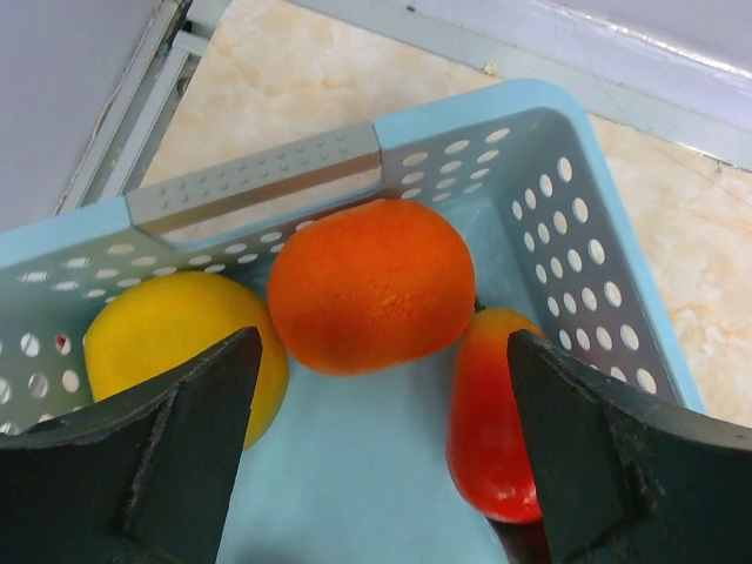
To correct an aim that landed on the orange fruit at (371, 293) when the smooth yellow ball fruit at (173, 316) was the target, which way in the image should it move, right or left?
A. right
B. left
B. left
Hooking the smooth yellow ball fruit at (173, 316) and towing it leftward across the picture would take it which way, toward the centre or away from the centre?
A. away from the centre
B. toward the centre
A. away from the centre
